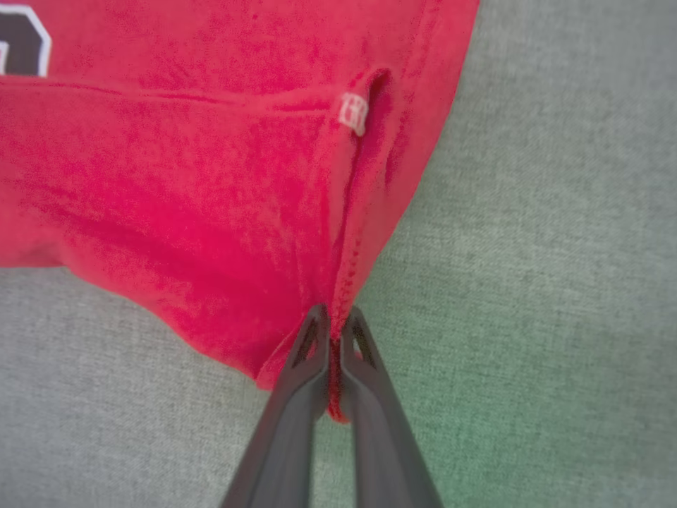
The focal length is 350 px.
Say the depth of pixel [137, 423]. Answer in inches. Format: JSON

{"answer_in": 4.7}

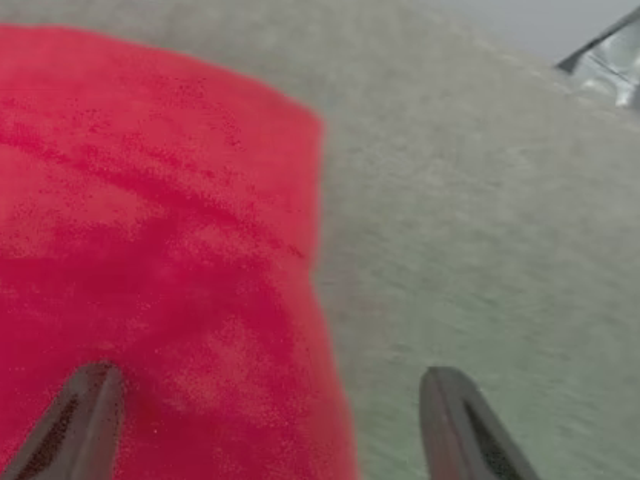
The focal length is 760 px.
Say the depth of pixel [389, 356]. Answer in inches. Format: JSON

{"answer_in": 6.0}

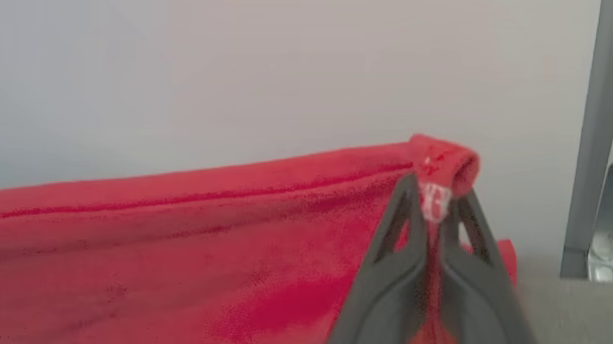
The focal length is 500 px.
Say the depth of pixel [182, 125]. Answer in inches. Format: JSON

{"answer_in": 19.7}

